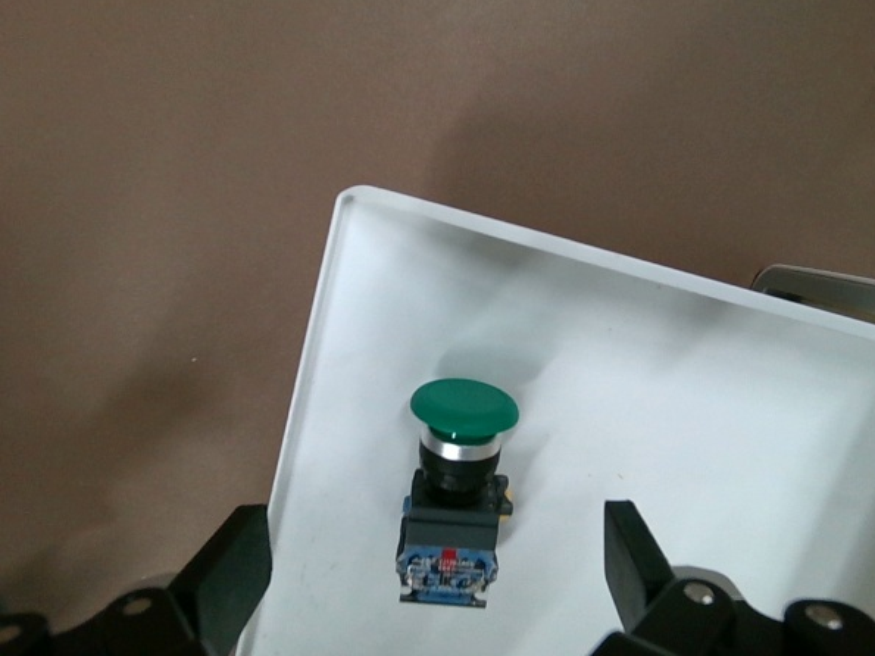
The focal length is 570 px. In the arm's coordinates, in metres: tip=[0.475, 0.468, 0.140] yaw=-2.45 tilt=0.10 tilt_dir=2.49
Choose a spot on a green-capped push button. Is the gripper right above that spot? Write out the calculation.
Green-capped push button: at (459, 487)
Spot straight below the gripper: (439, 445)
Offset right in the picture ~ 0.007 m
Offset up in the picture ~ -0.019 m
Picture right, in the arm's axes = (cos(yaw), sin(yaw)) = (cos(-2.45), sin(-2.45)) = (-0.770, -0.638)
Picture up, in the arm's axes = (-sin(yaw), cos(yaw)) = (0.638, -0.770)
Move = offset right * picture right + offset up * picture up = 0.007 * (-0.770, -0.638) + (-0.019) * (0.638, -0.770) = (-0.018, 0.010) m
New position = tip + move = (0.475, 0.468) + (-0.018, 0.010) = (0.457, 0.478) m
Length of the move = sqrt((-0.018)**2 + 0.010**2) = 0.021 m
Lined up (within 0.02 m)? 0.021 >= 0.02, so no
